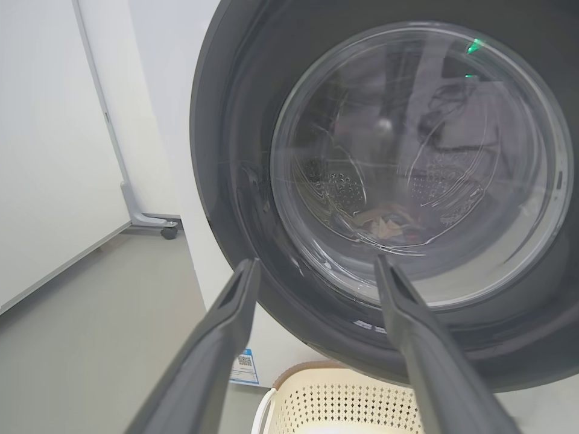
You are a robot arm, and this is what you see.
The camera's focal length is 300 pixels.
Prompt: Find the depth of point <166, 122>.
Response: 359 millimeters.

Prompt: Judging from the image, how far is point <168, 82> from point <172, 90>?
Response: 9 millimeters.

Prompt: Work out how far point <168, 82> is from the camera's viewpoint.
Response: 339 millimeters.

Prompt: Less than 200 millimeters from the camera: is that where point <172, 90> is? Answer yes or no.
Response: No.

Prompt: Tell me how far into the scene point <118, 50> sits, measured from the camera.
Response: 913 millimeters.

